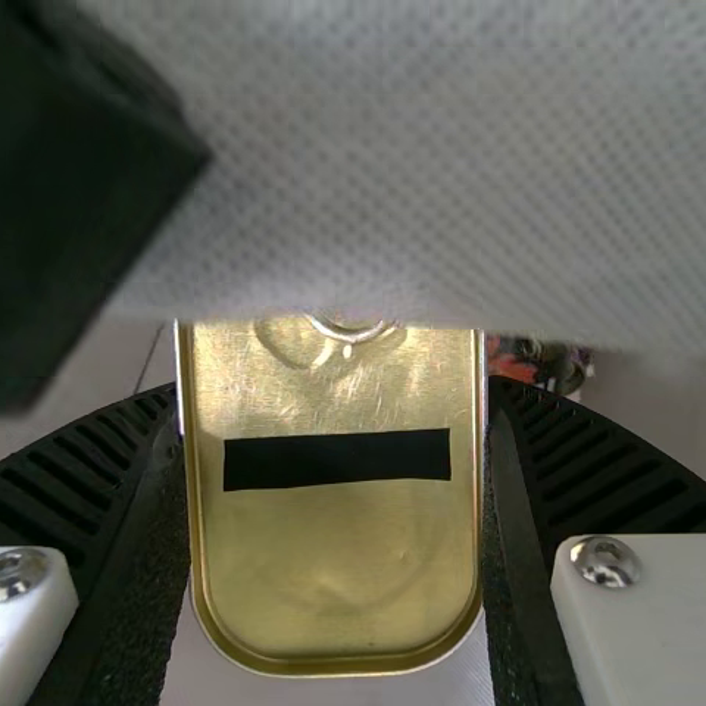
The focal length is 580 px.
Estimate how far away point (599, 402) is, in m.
0.267
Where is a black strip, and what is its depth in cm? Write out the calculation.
Location: (280, 462)
Endpoints: (224, 465), (449, 454)
Apparent span = sqrt((449 - 224)^2 + (465 - 454)^2) = 225 px
Real span ≈ 4.1 cm
Distance from the camera = focal length * real span / apparent span = 580 * 4.1 / 225 = 10.6 cm
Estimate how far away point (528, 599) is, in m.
0.066
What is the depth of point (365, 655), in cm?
10.7
